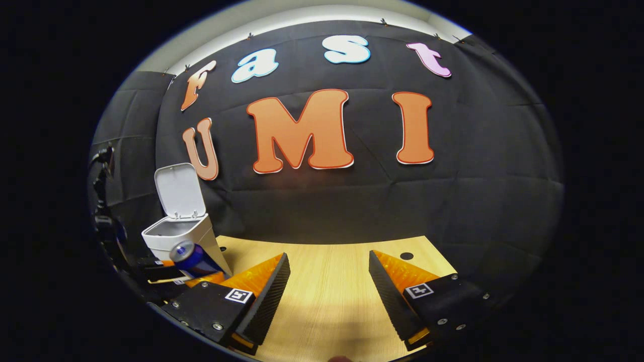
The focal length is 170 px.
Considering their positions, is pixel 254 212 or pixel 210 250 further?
pixel 254 212

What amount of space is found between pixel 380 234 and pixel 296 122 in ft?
1.982

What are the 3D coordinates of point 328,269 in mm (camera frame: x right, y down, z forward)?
(22, 340, 500)

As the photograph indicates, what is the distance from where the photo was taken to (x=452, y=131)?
1.547 ft

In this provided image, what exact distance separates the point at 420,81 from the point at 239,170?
87.2 centimetres

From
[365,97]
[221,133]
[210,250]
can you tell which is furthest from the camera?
[221,133]

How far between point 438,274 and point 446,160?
49.4 centimetres

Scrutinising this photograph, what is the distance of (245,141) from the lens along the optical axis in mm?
564

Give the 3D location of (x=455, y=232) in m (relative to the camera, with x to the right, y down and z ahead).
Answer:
(0.697, 0.280, 0.593)

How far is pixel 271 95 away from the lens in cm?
51.0

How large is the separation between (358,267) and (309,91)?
0.743 m

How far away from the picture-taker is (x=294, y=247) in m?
0.659

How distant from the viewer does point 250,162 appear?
1.912 ft

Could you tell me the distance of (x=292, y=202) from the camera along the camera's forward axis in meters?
0.612

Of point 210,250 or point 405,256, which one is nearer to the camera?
point 210,250

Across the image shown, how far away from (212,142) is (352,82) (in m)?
0.638

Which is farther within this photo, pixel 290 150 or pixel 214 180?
pixel 214 180

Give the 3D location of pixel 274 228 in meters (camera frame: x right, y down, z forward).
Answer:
(-0.210, 0.211, 0.659)

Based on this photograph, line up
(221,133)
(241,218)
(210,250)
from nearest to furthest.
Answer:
(210,250) < (221,133) < (241,218)

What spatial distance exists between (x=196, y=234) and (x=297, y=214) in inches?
15.50

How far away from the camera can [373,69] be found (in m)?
0.445

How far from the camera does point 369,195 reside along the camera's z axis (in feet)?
1.898

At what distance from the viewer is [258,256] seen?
0.580 m
